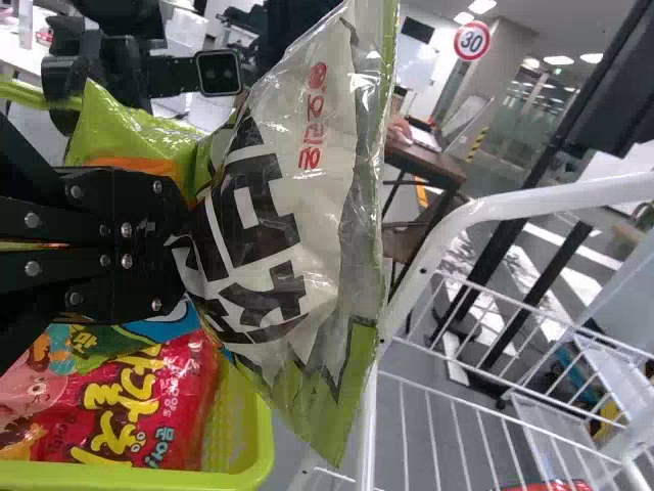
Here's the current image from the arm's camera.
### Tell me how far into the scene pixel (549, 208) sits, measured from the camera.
0.282 meters.

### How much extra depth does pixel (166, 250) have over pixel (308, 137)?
0.025 meters.

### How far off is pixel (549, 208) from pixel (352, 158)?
0.216 meters.

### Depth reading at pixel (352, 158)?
0.124 meters.

